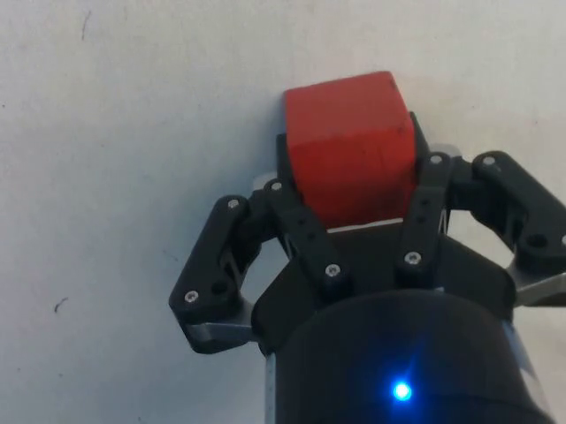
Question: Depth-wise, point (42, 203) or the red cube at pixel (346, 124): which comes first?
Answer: red cube at pixel (346, 124)

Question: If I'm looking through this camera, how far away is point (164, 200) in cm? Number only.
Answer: 28.2

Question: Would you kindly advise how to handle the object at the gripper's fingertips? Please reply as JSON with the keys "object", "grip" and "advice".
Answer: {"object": "red block", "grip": "hold it by two opposite sides", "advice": "Keep a steady, moderate grip and lower it gently before opening the fingers."}

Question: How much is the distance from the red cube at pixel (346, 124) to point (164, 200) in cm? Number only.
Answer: 11.9

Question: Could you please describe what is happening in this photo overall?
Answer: A black robotic gripper with jointed linkages is holding a red block between its fingers. A blue light glows on the gripper's body, and a pale, mostly bare surface lies below with a few small dark marks on it.

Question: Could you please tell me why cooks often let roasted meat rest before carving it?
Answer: Resting helps the meat keep more of its juices when it is cut.

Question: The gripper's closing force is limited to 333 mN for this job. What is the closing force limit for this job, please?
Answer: 333 mN

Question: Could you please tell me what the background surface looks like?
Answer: It is a plain, pale surface with a few small dark marks.

